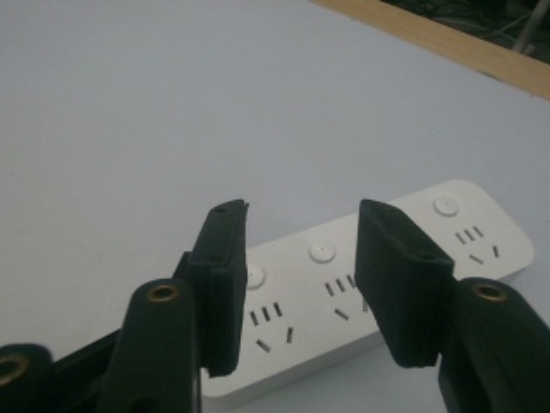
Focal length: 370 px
What depth does the camera see the strip at (325, 305) at?
A) 189 mm
B) 121 mm
A)
What depth does the camera see the spot at (275, 224) at?
A) 459 mm
B) 256 mm
B)
What depth does the camera see the spot at (28, 269) at?
A) 230 mm
B) 636 mm
C) 383 mm
D) 1056 mm
A)
What depth does the camera see the spot at (198, 267) at?
A) 103 mm
B) 72 mm
B)
What depth does the camera see the spot at (366, 24) at?
A) 420 mm
B) 613 mm
A)
What depth does the camera see the spot at (504, 26) at?
A) 555 mm
B) 1651 mm
C) 1148 mm
D) 798 mm
B)
Could you work out the distance between the strip at (325, 305) and the spot at (366, 24)?
A) 350 mm
B) 567 mm
A)
